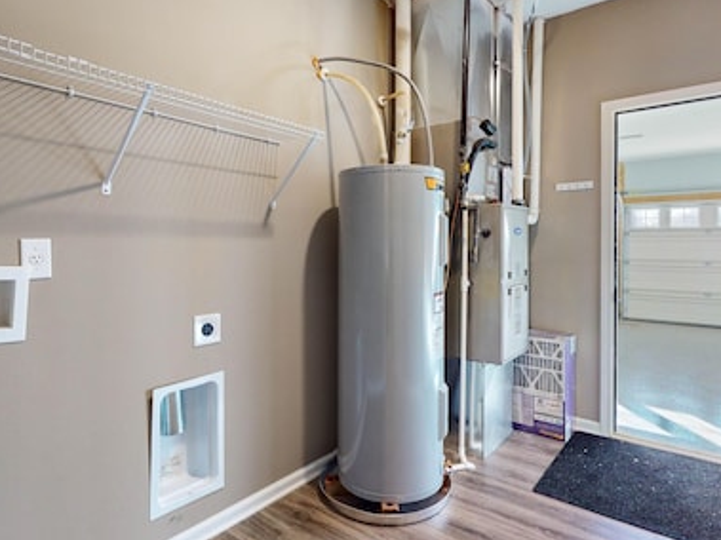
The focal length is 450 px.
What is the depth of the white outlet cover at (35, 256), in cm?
138.6
